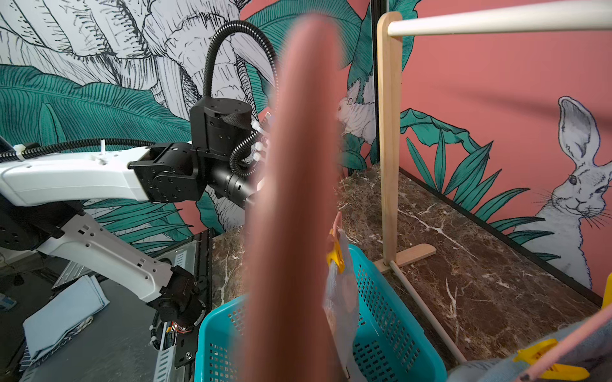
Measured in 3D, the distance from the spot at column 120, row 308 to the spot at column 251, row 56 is 763 mm.
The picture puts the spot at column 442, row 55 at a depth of 510 mm.
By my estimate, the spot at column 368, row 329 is 424 mm from the camera.
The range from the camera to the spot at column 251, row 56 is 571 mm.
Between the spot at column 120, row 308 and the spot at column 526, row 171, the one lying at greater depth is the spot at column 120, row 308.
